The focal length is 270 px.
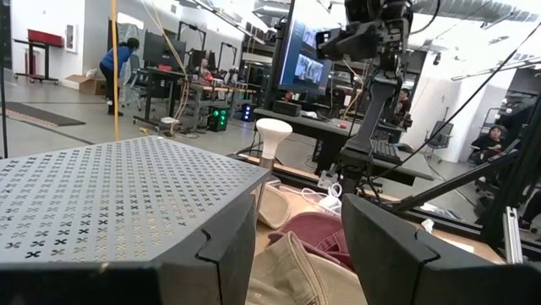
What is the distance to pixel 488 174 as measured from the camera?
670 mm

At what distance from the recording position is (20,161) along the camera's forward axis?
0.260 metres

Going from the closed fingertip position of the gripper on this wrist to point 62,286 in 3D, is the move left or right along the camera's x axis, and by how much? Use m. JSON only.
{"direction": "left", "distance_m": 0.038}

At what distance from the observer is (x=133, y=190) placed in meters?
0.257

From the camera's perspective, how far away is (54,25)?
5423mm

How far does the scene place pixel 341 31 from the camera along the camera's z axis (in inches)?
20.20

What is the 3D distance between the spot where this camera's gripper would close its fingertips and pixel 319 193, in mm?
654

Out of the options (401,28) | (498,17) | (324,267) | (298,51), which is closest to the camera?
(324,267)

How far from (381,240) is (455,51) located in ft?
19.950

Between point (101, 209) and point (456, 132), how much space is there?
6.059 m

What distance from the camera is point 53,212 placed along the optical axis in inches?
7.70

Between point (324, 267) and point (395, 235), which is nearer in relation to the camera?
point (395, 235)

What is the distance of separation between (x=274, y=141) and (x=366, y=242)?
2.017 feet

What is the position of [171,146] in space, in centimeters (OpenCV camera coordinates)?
(-15.8, -1.4, 42.5)

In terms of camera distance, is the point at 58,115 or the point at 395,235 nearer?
the point at 395,235

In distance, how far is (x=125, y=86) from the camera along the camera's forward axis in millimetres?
4790

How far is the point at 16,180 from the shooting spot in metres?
0.226

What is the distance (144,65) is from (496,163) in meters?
4.922

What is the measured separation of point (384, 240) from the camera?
0.241ft

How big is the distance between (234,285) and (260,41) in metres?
6.012

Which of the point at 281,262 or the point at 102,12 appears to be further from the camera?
the point at 102,12

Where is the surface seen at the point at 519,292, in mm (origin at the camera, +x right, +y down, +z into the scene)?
(34, 19, 38)

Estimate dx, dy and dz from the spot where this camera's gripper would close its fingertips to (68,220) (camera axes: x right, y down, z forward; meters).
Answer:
(-0.153, 0.027, 0.080)

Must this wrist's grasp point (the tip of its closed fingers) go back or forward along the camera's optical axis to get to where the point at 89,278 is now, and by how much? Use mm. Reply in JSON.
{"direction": "back", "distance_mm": 74}

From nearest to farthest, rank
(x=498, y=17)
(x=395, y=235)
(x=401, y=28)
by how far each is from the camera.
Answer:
(x=395, y=235) < (x=401, y=28) < (x=498, y=17)

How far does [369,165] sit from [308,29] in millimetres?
856

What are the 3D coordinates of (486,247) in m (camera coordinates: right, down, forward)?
(0.518, 0.223, 0.656)
